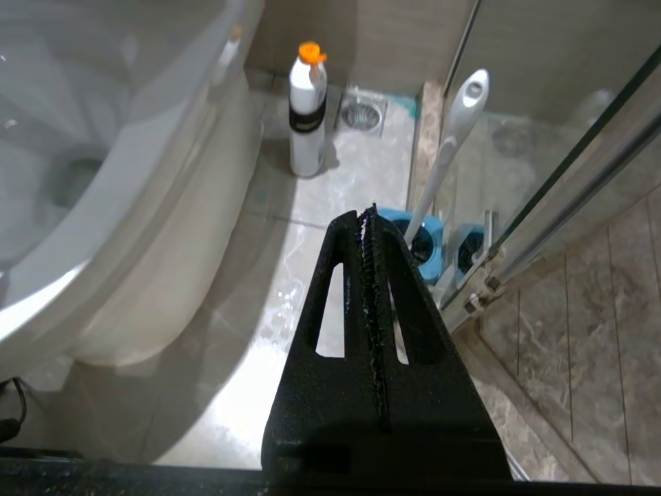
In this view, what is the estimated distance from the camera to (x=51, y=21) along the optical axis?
47.5 cm

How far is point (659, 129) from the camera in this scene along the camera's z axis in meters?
0.236

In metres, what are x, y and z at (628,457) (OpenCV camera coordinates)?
(0.438, 0.308, 0.663)

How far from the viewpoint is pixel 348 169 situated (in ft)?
2.897

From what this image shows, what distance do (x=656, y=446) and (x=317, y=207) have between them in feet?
2.148

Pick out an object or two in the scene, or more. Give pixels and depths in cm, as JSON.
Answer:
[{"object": "white bottle", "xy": [306, 118], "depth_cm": 71.9}, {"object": "toilet bowl", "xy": [101, 207], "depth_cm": 35.5}]

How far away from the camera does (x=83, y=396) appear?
0.668m

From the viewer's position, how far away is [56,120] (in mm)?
557

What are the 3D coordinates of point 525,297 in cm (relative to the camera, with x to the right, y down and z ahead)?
(33.0, 8.5, 76.9)

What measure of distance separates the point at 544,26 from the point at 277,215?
54.9 centimetres

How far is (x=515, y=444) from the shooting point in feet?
2.051

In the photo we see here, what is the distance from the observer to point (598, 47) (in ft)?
2.488

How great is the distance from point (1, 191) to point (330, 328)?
0.503 meters

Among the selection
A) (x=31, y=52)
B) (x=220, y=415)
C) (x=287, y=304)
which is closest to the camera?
(x=31, y=52)

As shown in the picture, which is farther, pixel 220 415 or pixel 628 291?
pixel 628 291

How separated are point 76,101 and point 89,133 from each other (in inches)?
1.69

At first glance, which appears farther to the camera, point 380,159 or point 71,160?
point 380,159

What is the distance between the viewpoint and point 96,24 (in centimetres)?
44.9
